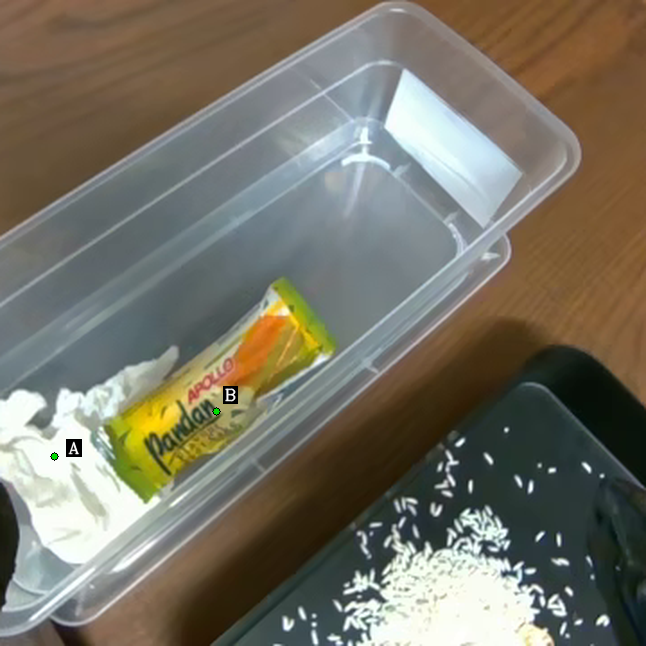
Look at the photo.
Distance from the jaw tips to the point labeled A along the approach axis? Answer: 15.1 centimetres
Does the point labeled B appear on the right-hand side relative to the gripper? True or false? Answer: false
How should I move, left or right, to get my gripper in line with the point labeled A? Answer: left
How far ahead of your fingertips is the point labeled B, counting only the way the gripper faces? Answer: 17.6 centimetres
